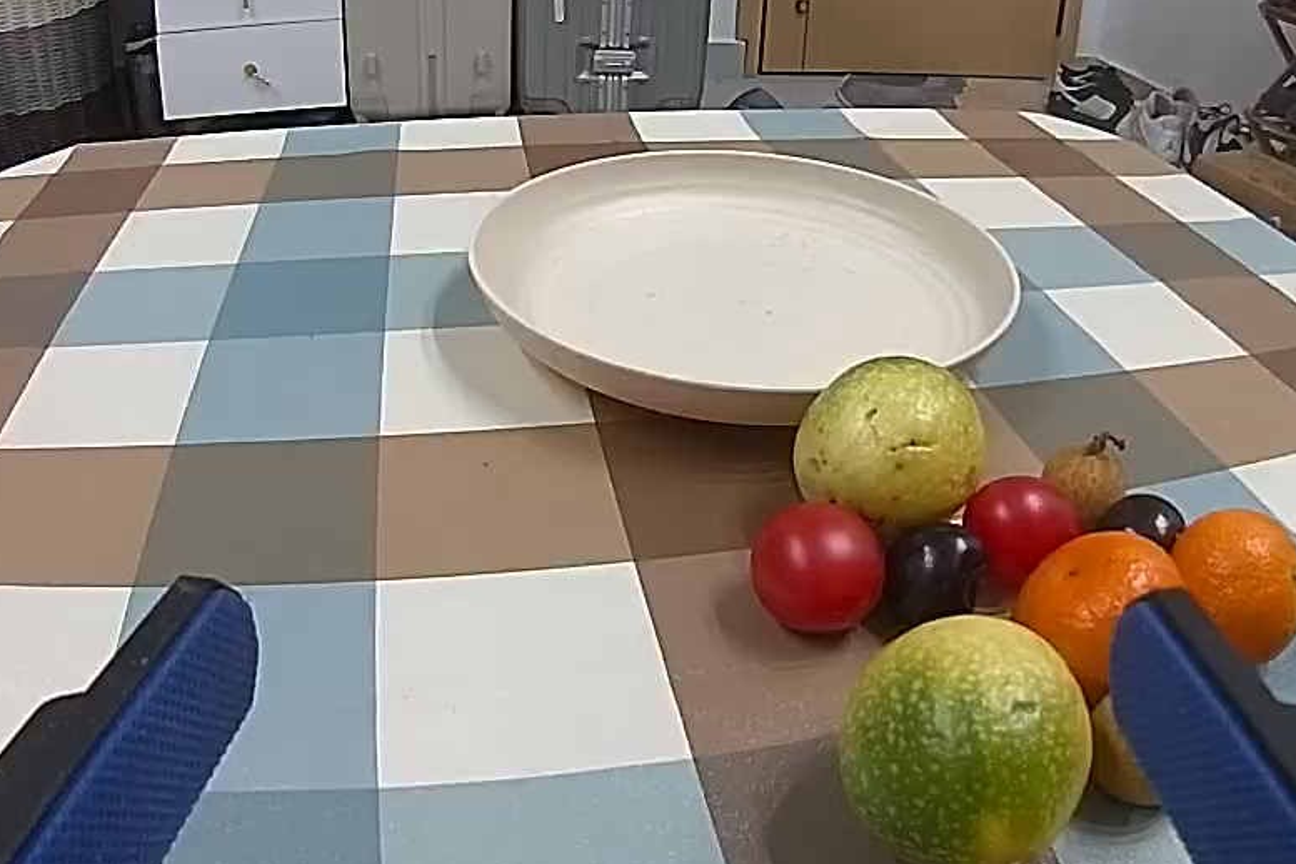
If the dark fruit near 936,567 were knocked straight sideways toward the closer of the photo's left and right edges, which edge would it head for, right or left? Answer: right
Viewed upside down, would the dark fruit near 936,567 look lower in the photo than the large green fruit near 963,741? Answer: yes
